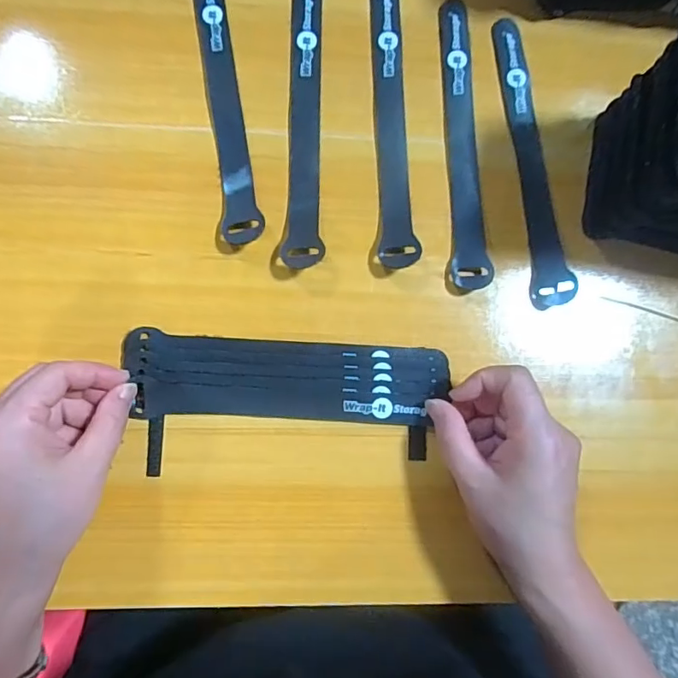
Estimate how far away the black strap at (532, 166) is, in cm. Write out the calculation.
Edge pixels: (511, 19), (554, 307)
True size ≈ 19.8 cm
Apparent size = √((554 - 511)² + (307 - 19)²) = 291 px
Focal length ≈ 520 px
Distance from the camera = focal length × true size / apparent size = 520 × 19.8 / 291 = 35.4 cm
